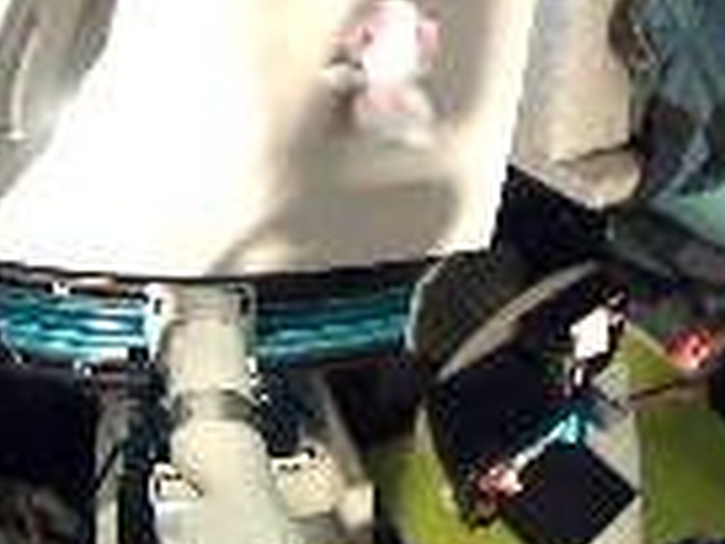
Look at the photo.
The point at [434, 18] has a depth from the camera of 35.9 cm.
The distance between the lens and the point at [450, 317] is 180.4 cm.
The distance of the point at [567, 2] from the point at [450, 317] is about 135.6 cm.
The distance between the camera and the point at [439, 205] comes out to 50.4 cm.
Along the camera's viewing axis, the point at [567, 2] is 72.6 cm out.
